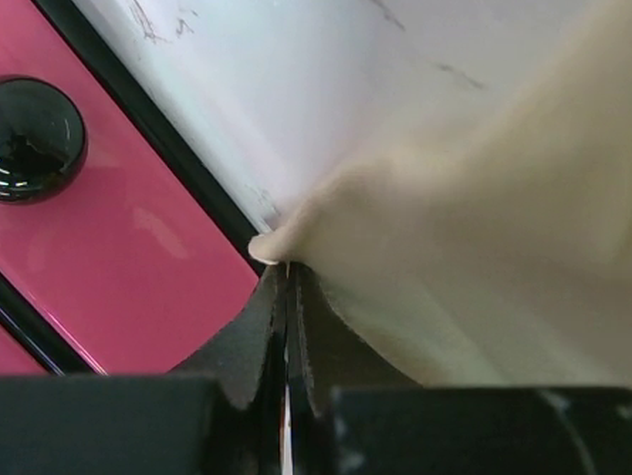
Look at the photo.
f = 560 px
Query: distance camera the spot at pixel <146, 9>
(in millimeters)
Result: approximately 106 millimeters
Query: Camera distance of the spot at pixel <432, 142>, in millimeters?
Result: approximately 66 millimeters
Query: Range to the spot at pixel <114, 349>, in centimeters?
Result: approximately 15.0 centimeters
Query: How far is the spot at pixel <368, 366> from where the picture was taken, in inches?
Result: approximately 3.1 inches
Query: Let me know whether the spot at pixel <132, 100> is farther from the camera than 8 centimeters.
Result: yes
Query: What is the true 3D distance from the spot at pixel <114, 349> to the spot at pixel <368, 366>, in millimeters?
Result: approximately 94 millimeters
